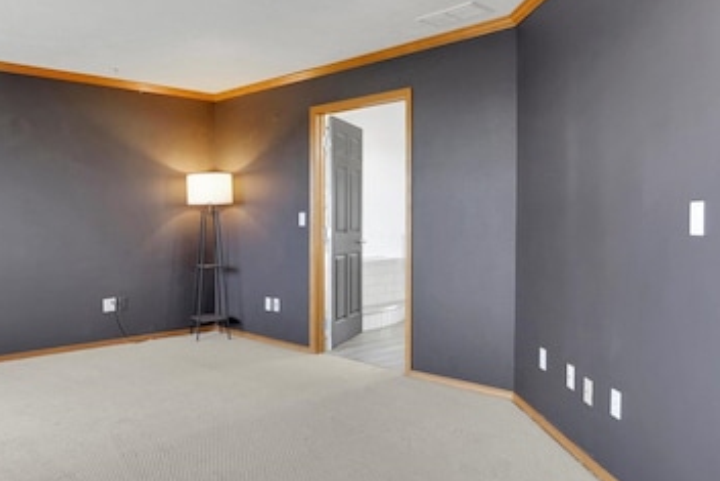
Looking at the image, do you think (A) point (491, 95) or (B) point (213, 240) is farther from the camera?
(B) point (213, 240)

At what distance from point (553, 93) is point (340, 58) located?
186 centimetres

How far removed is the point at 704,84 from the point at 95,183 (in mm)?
4429

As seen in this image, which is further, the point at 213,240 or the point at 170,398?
the point at 213,240

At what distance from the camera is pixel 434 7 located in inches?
147

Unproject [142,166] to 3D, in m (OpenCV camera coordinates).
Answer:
(-2.01, -0.68, 5.42)

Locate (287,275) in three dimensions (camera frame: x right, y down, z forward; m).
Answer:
(-0.67, 0.30, 5.46)

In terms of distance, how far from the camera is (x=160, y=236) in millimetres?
5576

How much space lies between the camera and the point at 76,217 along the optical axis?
496 cm

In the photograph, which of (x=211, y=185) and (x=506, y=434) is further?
(x=211, y=185)

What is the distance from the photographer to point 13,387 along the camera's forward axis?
12.7 ft

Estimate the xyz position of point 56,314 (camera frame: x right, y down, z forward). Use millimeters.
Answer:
(-2542, 622, 4853)

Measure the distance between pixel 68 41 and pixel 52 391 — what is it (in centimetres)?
240

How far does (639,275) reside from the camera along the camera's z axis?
272 centimetres

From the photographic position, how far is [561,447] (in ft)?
11.1

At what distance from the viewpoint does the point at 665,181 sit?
2.54m

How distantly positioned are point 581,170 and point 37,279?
4044 mm

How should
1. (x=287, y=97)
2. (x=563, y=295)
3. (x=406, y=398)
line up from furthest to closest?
(x=287, y=97) > (x=406, y=398) > (x=563, y=295)

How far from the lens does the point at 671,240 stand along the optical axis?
98.9 inches

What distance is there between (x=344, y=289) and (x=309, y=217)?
0.82m

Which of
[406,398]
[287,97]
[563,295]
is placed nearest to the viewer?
[563,295]

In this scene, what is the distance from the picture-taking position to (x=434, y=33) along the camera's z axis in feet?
14.0

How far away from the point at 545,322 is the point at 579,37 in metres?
1.51
